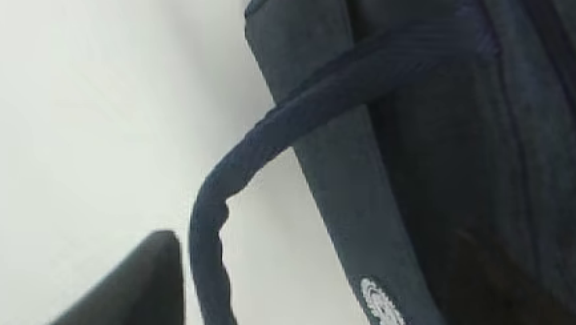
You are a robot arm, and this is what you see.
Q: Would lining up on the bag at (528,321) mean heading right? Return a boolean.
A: true
